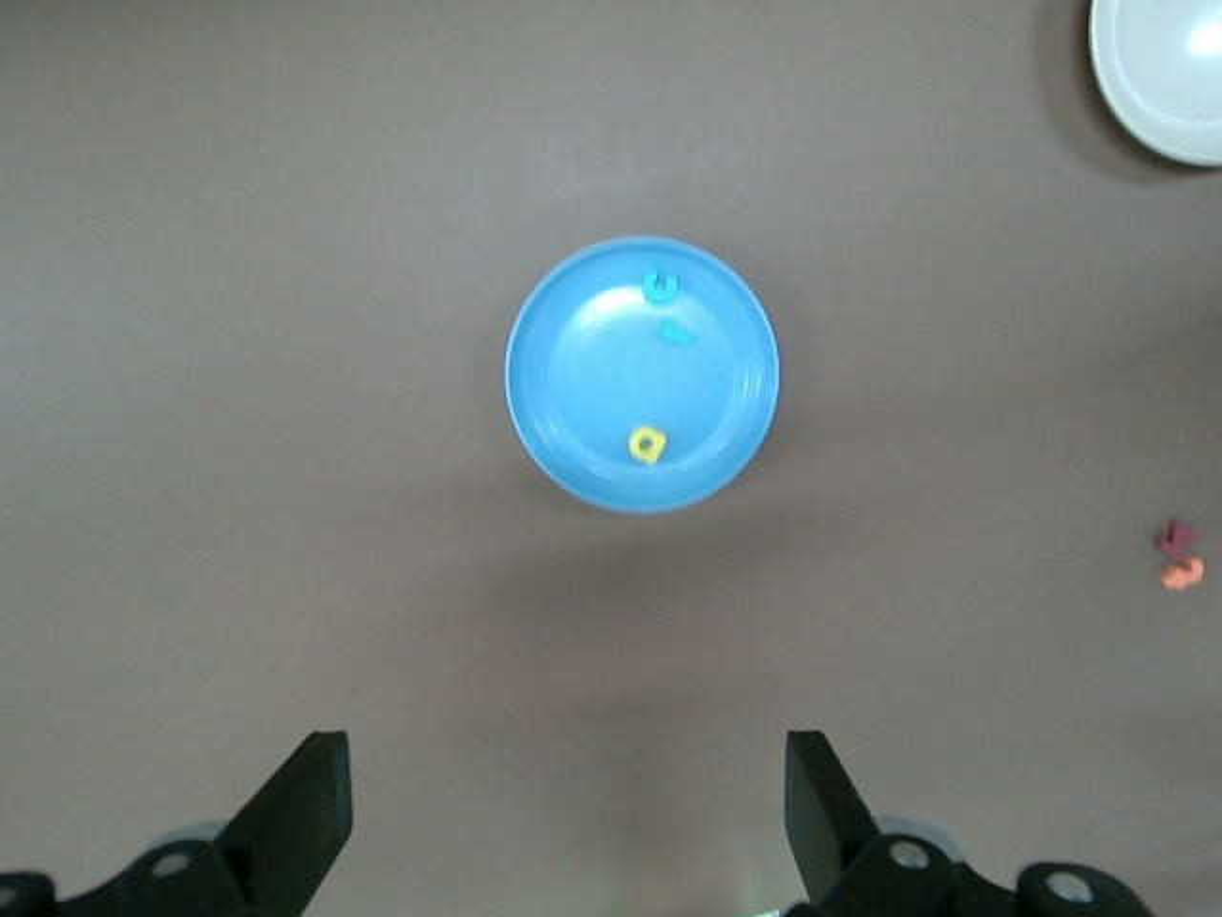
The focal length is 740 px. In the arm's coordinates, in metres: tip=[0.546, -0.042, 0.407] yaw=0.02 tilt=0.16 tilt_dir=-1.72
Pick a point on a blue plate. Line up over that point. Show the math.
Blue plate: pixel (642, 367)
Going straight down, the gripper lands at: (617, 415)
Error right in the image: about 0.020 m
Error up in the image: about 0.036 m
Image right, in the arm's axes = (cos(yaw), sin(yaw)) = (cos(0.02), sin(0.02)) = (1.000, 0.020)
Image up, in the arm's axes = (-sin(yaw), cos(yaw)) = (-0.020, 1.000)
Move = error right * image right + error up * image up = 0.020 * (1.000, 0.020) + 0.036 * (-0.020, 1.000) = (0.019, 0.036) m
Goal = tip + move = (0.546, -0.042) + (0.019, 0.036) = (0.565, -0.006) m
Distance to move = sqrt(0.019^2 + 0.036^2) = 0.041 m
Lined up to begin with (within 0.02 m)? 0.041 >= 0.02, so no
